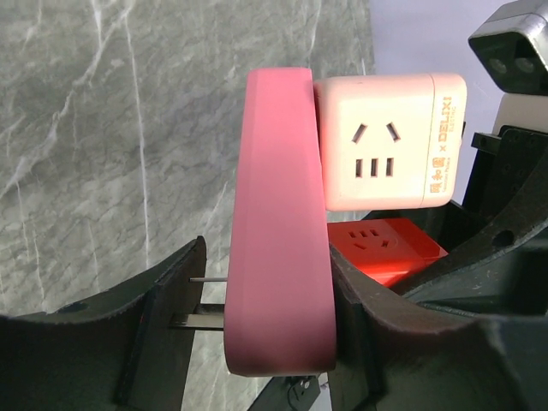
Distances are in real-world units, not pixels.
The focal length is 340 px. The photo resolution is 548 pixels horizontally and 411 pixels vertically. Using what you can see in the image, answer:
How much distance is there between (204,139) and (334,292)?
22.4 centimetres

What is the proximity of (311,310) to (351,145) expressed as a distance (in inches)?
2.78

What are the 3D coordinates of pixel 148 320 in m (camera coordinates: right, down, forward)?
(-0.030, 0.027, 0.081)

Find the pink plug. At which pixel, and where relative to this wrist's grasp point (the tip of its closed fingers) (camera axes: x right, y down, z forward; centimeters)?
(277, 223), offset (0.7, -1.3, -4.4)

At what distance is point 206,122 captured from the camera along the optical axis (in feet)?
0.957

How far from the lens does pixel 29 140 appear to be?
0.197 m

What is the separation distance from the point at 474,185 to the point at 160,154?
22.2cm

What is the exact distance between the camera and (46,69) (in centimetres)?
19.8

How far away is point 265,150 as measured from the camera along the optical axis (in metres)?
0.122

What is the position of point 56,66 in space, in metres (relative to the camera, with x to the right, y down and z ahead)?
(-0.132, -0.086, 0.201)

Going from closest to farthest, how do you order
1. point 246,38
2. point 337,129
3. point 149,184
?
1. point 337,129
2. point 149,184
3. point 246,38

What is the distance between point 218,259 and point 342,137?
224mm

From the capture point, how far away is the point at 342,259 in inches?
4.68

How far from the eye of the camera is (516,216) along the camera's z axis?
5.33 inches

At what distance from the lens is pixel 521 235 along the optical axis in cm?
13.0

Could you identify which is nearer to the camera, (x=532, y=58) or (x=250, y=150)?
(x=250, y=150)

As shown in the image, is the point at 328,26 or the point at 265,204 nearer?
the point at 265,204

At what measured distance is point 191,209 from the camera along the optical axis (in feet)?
0.962
